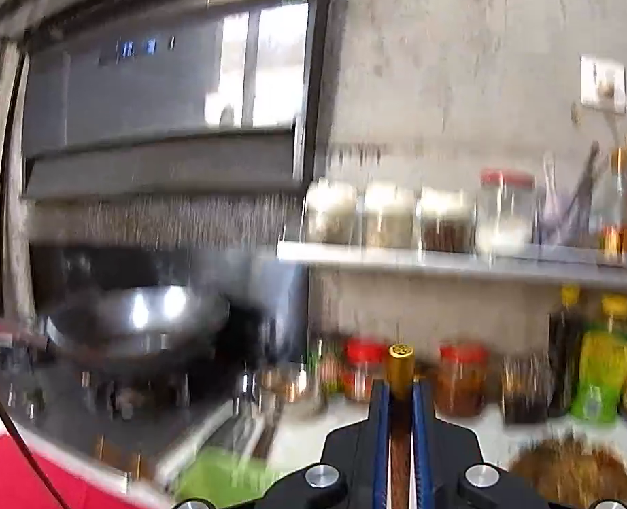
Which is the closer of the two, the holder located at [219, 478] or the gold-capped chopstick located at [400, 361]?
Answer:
gold-capped chopstick
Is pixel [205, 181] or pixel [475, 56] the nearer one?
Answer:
pixel [475, 56]
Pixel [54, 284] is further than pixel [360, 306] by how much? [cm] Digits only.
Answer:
30.0
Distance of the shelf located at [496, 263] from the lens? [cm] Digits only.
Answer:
56.3
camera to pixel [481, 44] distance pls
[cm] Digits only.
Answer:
64.0
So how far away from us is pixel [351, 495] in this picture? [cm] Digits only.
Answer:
7.2
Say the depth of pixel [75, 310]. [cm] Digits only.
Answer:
76.3
